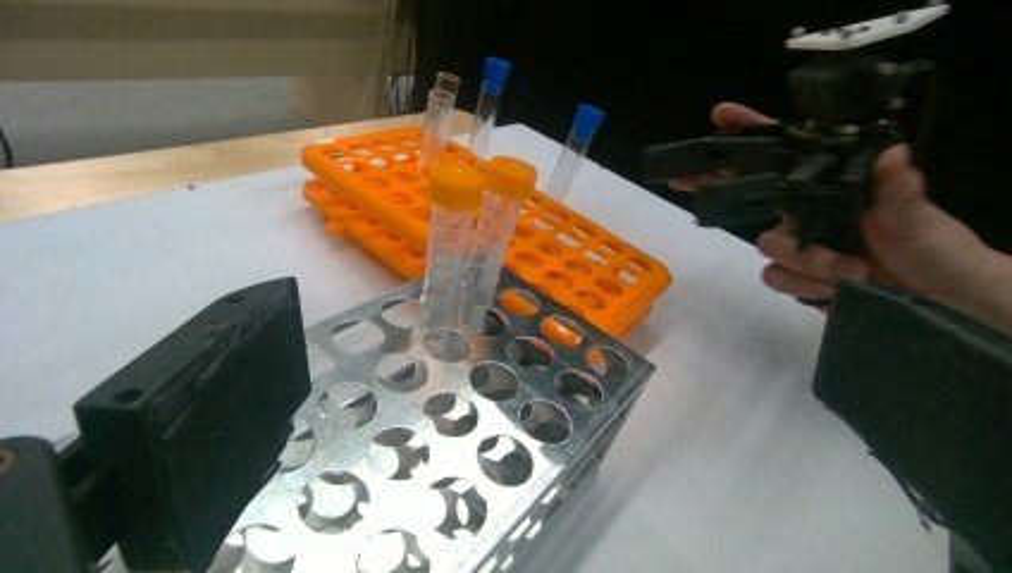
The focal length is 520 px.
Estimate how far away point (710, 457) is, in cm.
28.5
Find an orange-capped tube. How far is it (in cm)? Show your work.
Location: (511, 173)
Endpoints: (479, 328), (514, 159)
Span in pixels = √((514 - 479)² + (328 - 159)²) = 173 px
Physical span ≈ 7.1 cm
Distance from the camera = focal length · physical span / span in pixels = 520 · 7.1 / 173 = 21.3 cm
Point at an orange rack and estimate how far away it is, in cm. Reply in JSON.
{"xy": [571, 256], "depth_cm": 32.4}
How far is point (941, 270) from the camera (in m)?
0.286
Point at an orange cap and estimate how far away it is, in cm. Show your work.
Location: (454, 177)
Endpoints: (428, 186), (483, 186)
Span in pixels = 483 - 428 = 55 px
Physical span ≈ 2.0 cm
Distance from the camera = focal length · physical span / span in pixels = 520 · 2.0 / 55 = 18.9 cm
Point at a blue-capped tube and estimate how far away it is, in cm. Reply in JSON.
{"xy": [588, 113], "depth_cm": 31.8}
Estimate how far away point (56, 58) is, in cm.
117.4
